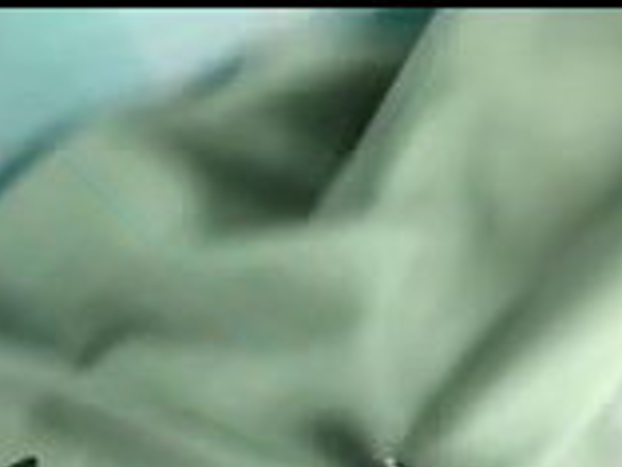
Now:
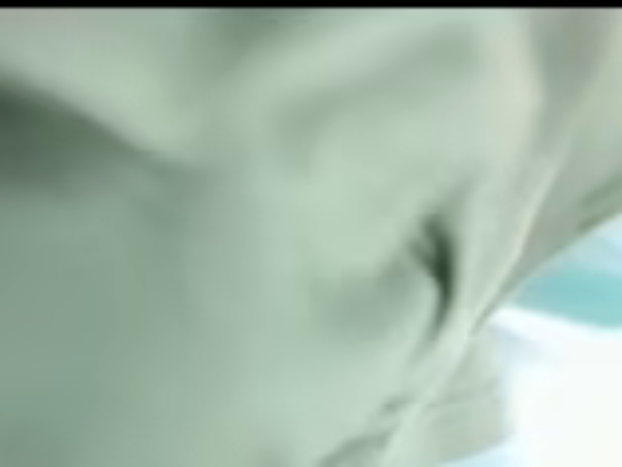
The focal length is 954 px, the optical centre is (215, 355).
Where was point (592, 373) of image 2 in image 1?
out of view
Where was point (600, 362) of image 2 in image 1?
out of view
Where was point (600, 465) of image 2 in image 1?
out of view
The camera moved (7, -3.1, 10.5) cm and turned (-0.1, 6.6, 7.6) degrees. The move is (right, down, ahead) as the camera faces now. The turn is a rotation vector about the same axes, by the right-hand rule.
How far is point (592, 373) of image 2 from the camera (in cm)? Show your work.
Same point in image 1: out of view, so can't triangulate
Estimated depth: about 36.9 cm
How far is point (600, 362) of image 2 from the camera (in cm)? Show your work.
Same point in image 1: out of view, so can't triangulate
Estimated depth: about 37.1 cm
